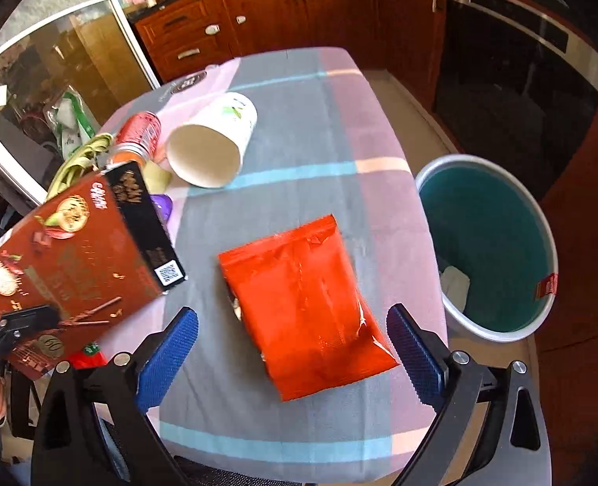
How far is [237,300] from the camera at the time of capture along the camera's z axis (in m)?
0.139

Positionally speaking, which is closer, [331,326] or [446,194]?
[331,326]

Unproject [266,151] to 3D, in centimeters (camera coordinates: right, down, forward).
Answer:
(-3.1, -8.8, 22.2)

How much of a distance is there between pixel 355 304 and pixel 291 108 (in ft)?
0.770

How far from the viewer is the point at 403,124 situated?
0.904 metres

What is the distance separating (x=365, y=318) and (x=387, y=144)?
165 mm

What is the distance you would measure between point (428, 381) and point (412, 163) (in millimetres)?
899

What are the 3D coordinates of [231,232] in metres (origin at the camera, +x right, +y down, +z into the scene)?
(-0.052, -0.008, 0.184)

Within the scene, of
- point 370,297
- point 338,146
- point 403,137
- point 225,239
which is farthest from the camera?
point 403,137

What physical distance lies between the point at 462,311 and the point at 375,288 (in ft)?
1.158

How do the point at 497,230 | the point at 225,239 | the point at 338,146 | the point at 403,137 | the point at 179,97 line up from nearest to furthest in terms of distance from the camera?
the point at 225,239, the point at 338,146, the point at 497,230, the point at 179,97, the point at 403,137

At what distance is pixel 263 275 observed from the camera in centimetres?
14.2

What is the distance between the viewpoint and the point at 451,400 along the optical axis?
46 mm

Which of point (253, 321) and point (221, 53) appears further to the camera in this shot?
point (221, 53)

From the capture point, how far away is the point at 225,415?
0.396 ft

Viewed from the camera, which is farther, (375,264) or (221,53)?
(221,53)

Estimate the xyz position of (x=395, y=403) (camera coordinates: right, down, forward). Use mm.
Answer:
(58, 95, 112)

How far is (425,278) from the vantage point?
14.5 cm

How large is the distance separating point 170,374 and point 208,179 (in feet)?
0.572

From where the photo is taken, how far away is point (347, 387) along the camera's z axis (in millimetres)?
122

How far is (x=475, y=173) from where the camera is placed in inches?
10.14

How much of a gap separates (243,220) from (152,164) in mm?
133

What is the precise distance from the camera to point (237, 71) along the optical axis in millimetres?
349
